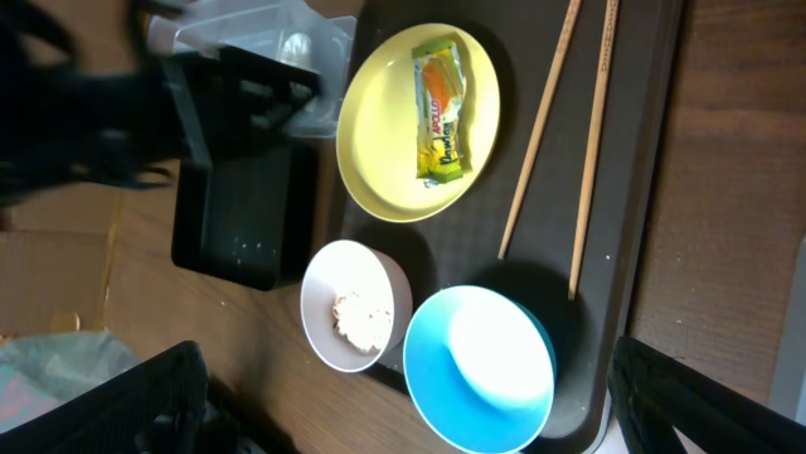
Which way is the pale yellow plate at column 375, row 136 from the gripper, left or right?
Left, judging by the image.

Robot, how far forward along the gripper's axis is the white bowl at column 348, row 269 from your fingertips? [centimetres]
Approximately 28.4 cm.

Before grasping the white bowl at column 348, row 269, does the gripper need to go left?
Yes.

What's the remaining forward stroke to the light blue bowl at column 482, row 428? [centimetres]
The light blue bowl at column 482, row 428 is 15.1 cm ahead.

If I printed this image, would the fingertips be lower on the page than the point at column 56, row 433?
No.

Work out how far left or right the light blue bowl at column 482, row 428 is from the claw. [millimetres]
My estimate is 64 mm to the right.

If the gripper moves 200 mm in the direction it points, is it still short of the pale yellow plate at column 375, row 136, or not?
Yes.

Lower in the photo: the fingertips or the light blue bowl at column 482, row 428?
The light blue bowl at column 482, row 428 is lower in the photo.

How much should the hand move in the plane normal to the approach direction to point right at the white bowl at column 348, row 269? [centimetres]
Go 5.3 cm to the left and 14.0 cm down.

